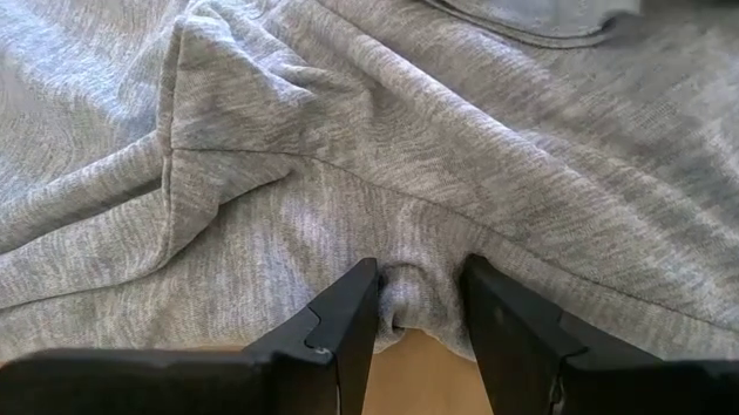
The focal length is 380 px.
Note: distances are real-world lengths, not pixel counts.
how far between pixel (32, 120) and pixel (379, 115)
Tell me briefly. The distance of pixel (32, 120) from pixel (379, 115) is about 5.0 inches.
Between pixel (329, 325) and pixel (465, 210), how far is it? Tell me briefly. As the crow flies, pixel (465, 210) to pixel (329, 325) is 2.1 inches.
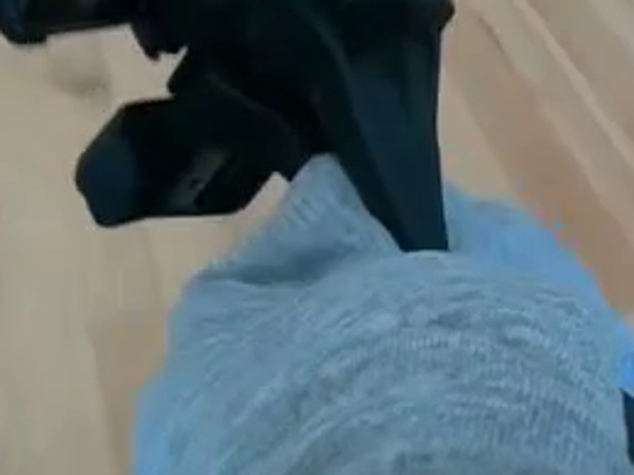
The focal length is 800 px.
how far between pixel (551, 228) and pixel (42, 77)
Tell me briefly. The distance of pixel (551, 228) from pixel (42, 77) is about 16.1 inches.
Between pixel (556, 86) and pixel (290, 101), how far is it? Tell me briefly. As the crow flies, pixel (290, 101) to pixel (556, 86) is 15.8 inches.
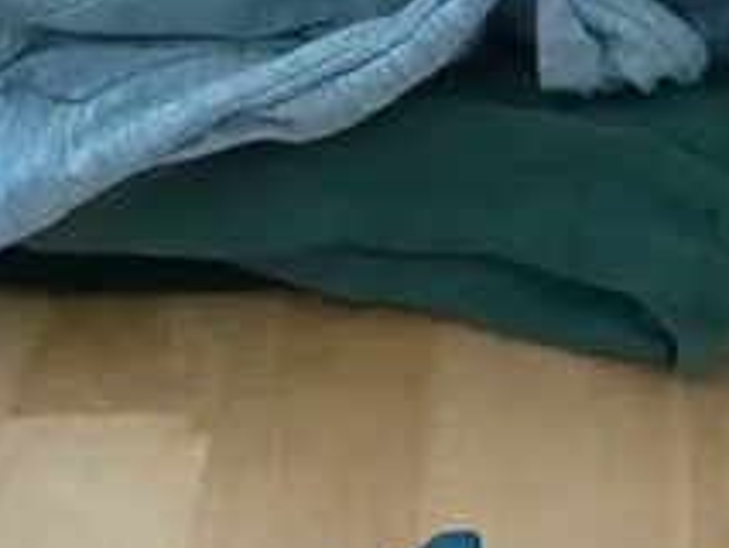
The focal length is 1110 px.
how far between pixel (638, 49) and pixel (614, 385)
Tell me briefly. The distance of pixel (638, 49) from pixel (614, 385) is about 2.8 inches.
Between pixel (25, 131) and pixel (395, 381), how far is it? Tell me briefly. As the crow flies, pixel (395, 381) to pixel (25, 131) is 3.6 inches.
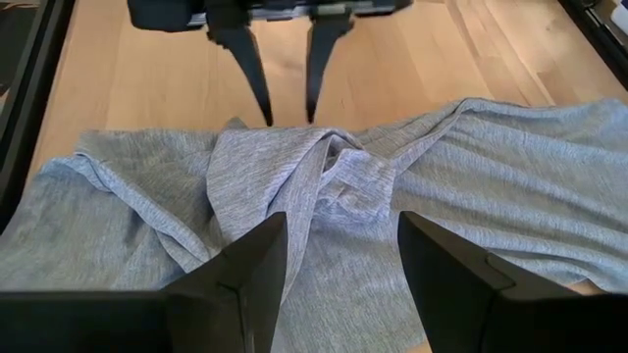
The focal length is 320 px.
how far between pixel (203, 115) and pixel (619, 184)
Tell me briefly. The distance of pixel (203, 115) from pixel (619, 184) is about 18.5 inches.
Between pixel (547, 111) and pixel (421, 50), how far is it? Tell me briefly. As the crow flies, pixel (421, 50) to pixel (547, 111) is 6.9 inches.
